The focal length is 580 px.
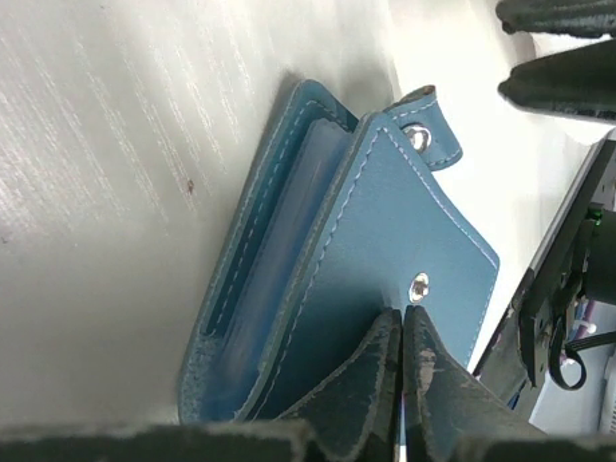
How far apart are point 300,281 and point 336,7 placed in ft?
0.219

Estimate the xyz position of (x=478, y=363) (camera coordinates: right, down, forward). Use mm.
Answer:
(83, 65, 272)

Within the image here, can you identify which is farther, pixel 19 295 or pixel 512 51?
pixel 512 51

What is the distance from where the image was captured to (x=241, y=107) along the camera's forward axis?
0.119m

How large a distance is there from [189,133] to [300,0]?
40 mm

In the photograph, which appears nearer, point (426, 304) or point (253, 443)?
point (253, 443)

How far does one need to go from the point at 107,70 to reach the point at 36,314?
0.039m

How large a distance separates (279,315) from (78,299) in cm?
3.5

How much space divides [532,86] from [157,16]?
0.268 feet

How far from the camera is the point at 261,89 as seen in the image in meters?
0.123

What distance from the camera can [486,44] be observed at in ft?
0.676

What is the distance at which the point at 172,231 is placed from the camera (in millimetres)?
112

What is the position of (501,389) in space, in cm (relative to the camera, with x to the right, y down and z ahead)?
(10.6, 8.7, 30.3)

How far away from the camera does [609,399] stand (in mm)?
652

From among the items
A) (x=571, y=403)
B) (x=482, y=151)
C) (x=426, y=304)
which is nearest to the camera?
(x=426, y=304)

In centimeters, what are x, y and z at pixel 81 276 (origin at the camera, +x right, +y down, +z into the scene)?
(-3.5, 0.7, 9.9)

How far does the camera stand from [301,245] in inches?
4.74

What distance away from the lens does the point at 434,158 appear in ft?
0.477

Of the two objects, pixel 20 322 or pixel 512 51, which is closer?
pixel 20 322

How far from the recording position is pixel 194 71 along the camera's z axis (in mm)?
109

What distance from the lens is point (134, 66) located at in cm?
10.0

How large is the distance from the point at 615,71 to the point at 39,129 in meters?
0.114

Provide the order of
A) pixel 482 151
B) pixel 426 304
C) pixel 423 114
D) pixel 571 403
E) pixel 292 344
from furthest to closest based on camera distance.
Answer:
pixel 571 403, pixel 482 151, pixel 426 304, pixel 423 114, pixel 292 344
